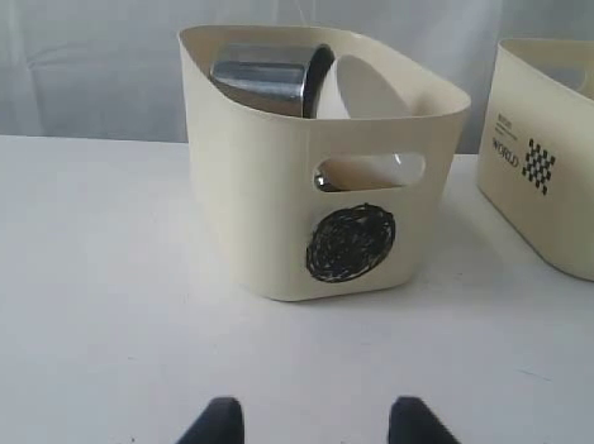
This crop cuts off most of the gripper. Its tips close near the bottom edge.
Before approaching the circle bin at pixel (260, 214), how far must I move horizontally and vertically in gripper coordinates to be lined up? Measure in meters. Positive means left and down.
0.033, 0.034
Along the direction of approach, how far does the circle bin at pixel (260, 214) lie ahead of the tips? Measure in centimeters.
29.6
